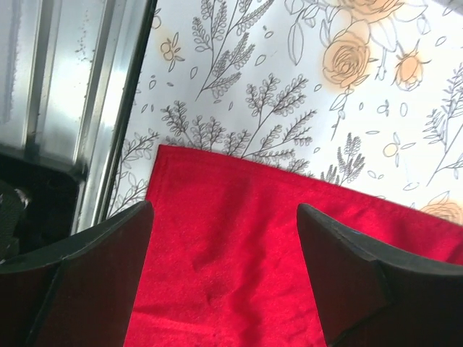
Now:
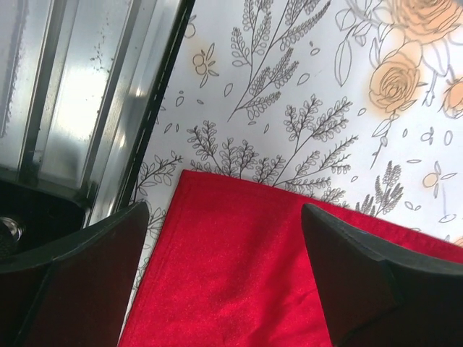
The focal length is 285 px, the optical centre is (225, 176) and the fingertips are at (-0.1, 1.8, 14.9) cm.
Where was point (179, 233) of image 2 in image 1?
[161, 201]
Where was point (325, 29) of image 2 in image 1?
[276, 14]
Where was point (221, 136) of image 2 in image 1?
[190, 114]
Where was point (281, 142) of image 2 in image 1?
[245, 118]
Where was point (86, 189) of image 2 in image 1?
[80, 165]
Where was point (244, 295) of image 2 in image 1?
[223, 258]
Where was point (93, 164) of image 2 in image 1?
[85, 142]
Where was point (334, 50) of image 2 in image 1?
[286, 33]
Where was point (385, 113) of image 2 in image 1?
[340, 88]
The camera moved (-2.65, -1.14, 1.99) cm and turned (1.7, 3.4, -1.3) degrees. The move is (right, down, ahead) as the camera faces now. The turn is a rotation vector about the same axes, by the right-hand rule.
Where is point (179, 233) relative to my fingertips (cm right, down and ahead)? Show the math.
Match in image 1: (161, 201)
Lens distortion: small
Corrected for the turn = (161, 201) rotated by (-1.7, -3.4, 1.3) degrees = (142, 208)
Shift in x = 142 - 179 = -37 px
Pixels from centre = 142 - 225 = -83 px
Depth = (focal length * move right - pixels from centre * move ahead) / shift = (285 * (-2.65) - (-83) * 1.99) / (-37) = (-755.25 - (-165.17)) / (-37) = -590.08 / (-37) = 15.9 cm
Right of the camera = (x - centre x) * depth / focal length = (179 - 225) * 15.9 / 285 = -2.6 cm
Down from the camera = (y - centre y) * depth / focal length = (233 - 176) * 15.9 / 285 = 3.2 cm
Offset = (right, down, depth) - fingertips = (-2.6, 3.2, 15.9) - (-0.1, 1.8, 14.9) = (-2.5, 1.4, 1.0) cm
Between the fingers? maybe
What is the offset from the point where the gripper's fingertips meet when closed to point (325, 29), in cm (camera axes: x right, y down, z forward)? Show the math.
Match in image 1: (276, 14)
Lens distortion: small
Corrected for the turn = (276, 14) rotated by (-1.7, -3.4, 1.3) degrees = (261, 27)
Shift in x = 261 - 325 = -64 px
Pixels from centre = 261 - 225 = 36 px
Depth = (focal length * move right - pixels from centre * move ahead) / shift = (285 * (-2.65) - 36 * 1.99) / (-64) = (-755.25 - 71.64) / (-64) = -826.89 / (-64) = 12.9 cm
Right of the camera = (x - centre x) * depth / focal length = (325 - 225) * 12.9 / 285 = 4.5 cm
Down from the camera = (y - centre y) * depth / focal length = (29 - 176) * 12.9 / 285 = -6.7 cm
Offset = (right, down, depth) - fingertips = (4.5, -6.7, 12.9) - (-0.1, 1.8, 14.9) = (4.6, -8.5, -2.0) cm
Between the fingers? no
